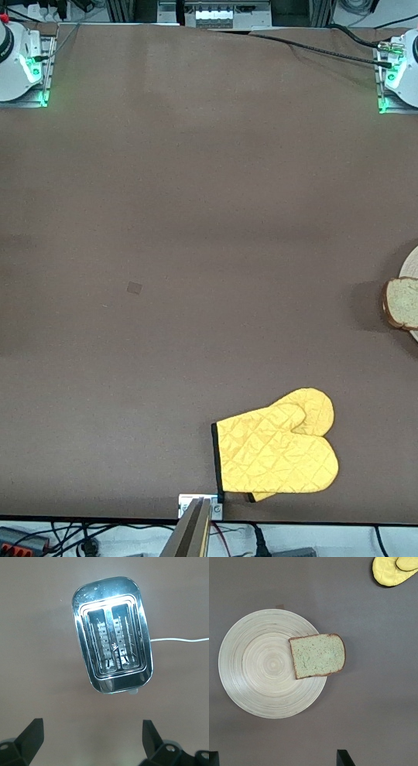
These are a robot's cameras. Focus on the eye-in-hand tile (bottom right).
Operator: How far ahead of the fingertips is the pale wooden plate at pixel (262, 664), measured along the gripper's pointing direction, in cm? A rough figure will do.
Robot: 42
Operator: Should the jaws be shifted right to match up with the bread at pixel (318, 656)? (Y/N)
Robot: Y.
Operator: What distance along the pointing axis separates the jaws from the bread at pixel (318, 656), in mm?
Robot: 364
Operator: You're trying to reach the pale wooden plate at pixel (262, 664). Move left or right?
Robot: left
